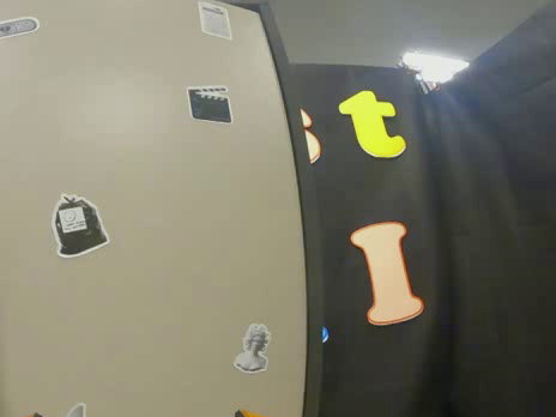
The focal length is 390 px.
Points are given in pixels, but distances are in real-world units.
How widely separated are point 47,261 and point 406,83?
1447 millimetres

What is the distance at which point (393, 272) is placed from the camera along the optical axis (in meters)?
1.007

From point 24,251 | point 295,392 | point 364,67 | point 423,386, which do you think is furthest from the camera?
point 364,67

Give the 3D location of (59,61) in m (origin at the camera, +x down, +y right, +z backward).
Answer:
(-0.146, -0.167, -0.261)

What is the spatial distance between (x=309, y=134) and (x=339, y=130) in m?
0.108

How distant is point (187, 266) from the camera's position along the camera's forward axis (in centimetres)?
29.5

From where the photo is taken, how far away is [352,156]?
45.67 inches

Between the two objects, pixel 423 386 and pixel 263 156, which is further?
pixel 423 386

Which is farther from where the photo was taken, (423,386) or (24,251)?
(423,386)

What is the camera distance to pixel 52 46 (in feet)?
0.851

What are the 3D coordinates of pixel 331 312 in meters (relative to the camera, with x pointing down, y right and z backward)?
(0.285, 0.146, -0.937)

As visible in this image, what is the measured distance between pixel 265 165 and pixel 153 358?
0.733 feet

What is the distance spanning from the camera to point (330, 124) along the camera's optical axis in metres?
1.211

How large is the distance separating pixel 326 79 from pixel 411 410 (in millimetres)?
1191

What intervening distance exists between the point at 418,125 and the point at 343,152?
13.72 inches

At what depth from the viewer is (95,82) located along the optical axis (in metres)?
0.279

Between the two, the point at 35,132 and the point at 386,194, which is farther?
the point at 386,194

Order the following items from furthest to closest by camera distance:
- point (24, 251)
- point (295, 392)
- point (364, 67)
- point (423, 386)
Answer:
point (364, 67) > point (423, 386) > point (295, 392) > point (24, 251)

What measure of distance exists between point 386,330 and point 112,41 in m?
0.933

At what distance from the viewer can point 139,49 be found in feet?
1.037

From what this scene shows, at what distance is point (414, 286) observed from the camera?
99.8cm

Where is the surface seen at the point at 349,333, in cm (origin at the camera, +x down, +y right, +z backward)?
(34.3, 19.9, -92.1)

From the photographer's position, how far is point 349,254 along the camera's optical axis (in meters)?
1.011
